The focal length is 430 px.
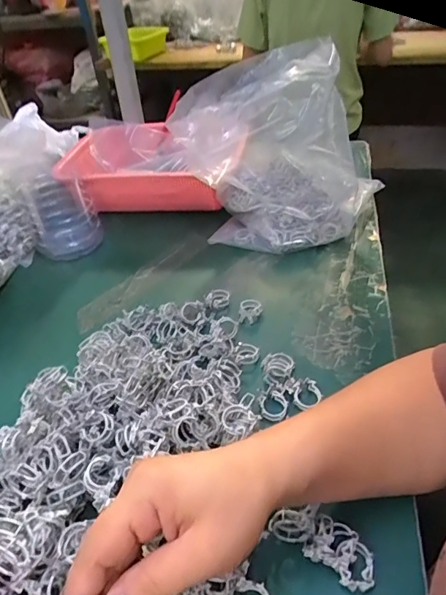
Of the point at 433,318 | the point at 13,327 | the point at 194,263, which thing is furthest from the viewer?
the point at 433,318

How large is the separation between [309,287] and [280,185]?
0.161 meters

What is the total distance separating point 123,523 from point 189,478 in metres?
0.036

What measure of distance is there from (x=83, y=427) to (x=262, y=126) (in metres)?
0.411

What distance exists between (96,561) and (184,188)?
1.693 ft

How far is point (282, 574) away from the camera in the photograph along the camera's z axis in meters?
0.299

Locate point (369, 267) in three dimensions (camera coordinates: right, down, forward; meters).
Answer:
(0.186, -0.038, 0.548)

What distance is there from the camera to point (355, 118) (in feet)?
4.413

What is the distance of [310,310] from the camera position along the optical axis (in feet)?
1.637

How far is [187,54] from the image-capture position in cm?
143.4

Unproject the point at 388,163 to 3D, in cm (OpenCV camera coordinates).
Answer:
(79.9, -64.7, 208.3)

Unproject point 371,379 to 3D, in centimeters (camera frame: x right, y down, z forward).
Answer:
(11.3, 6.2, 33.1)

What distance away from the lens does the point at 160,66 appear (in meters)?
1.541

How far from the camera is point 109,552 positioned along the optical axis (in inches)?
7.93

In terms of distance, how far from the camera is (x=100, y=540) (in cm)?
20.2

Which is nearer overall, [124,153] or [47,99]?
[124,153]

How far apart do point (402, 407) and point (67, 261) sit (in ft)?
1.620

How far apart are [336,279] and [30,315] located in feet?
1.253

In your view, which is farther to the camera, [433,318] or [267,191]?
[433,318]

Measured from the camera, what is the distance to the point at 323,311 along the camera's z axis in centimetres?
49.8

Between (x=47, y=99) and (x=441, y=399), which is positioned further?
(x=47, y=99)

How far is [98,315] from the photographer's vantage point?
0.516m

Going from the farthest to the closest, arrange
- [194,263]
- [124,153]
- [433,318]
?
1. [433,318]
2. [124,153]
3. [194,263]
